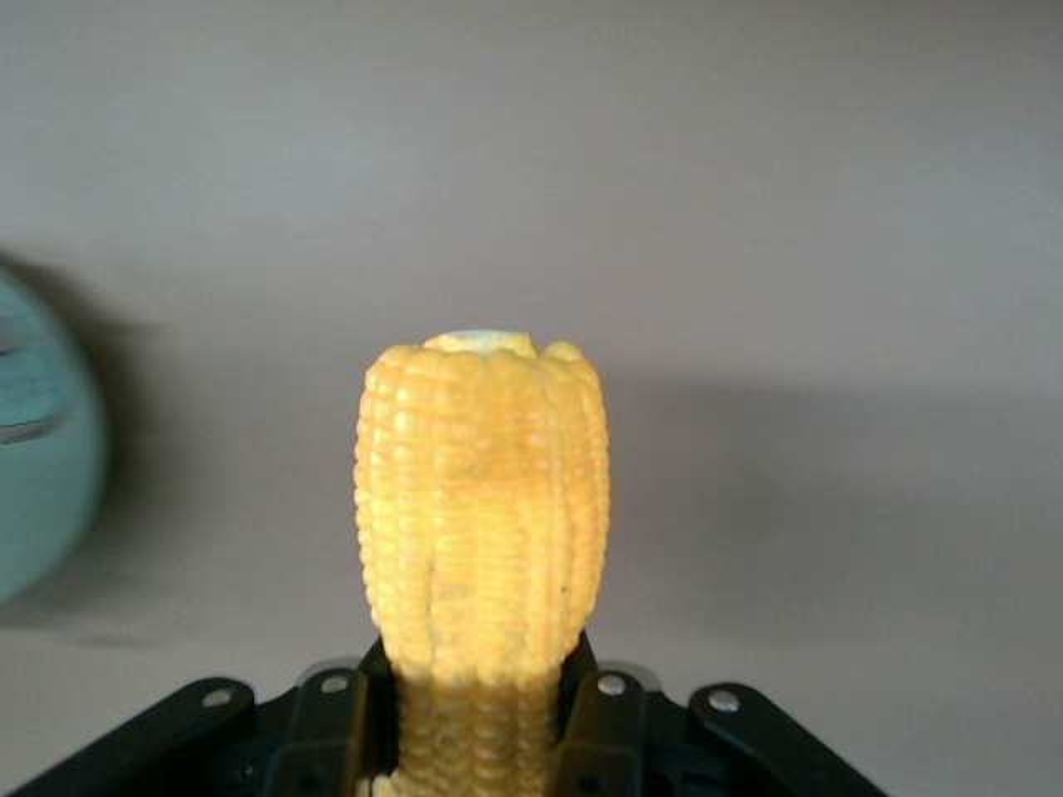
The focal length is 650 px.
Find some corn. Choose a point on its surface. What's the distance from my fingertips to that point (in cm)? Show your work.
Where the fingertips would meet: pixel (493, 635), depth ≈ 16.4 cm
Corn: pixel (482, 452), depth ≈ 11.9 cm
Forward = object depth - fingertip depth = 11.9 - 16.4 = -4.5 cm
Right of the fingertips ≈ 0.1 cm
Down from the fingertips ≈ -5.0 cm
Distance = √(forward² + right² + down²) = √((-4.5)² + 0.1² + (-5.0)²) = 6.7 cm
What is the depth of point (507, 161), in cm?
38.5
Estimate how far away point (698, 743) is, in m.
0.107
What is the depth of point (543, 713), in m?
0.128
